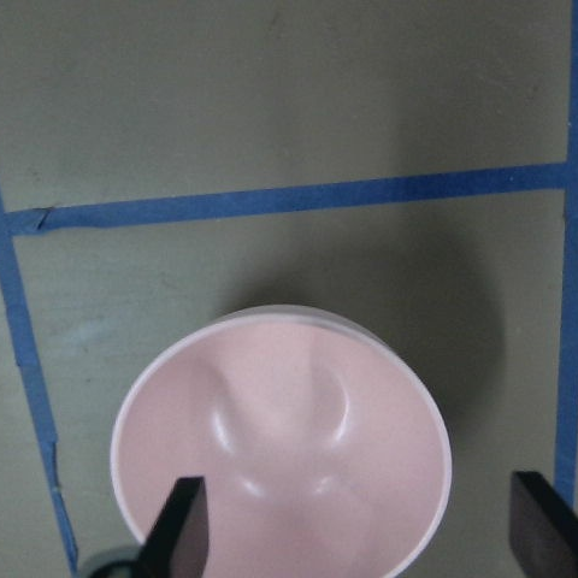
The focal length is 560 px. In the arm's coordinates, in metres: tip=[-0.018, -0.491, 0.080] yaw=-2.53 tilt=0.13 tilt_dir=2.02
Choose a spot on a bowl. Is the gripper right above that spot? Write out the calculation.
Bowl: at (283, 458)
Going straight down, the gripper lands at: (347, 386)
Offset right in the image ~ -0.029 m
Offset up in the image ~ -0.036 m
Image right, in the arm's axes = (cos(yaw), sin(yaw)) = (cos(-2.53), sin(-2.53)) = (-0.819, -0.574)
Image up, in the arm's axes = (-sin(yaw), cos(yaw)) = (0.574, -0.819)
Move = offset right * image right + offset up * image up = -0.029 * (-0.819, -0.574) + (-0.036) * (0.574, -0.819) = (0.003, 0.046) m
Goal = tip + move = (-0.018, -0.491) + (0.003, 0.046) = (-0.015, -0.445) m
Length of the move = sqrt(0.003**2 + 0.046**2) = 0.046 m
Lined up (within 0.02 m)? 0.046 >= 0.02, so no
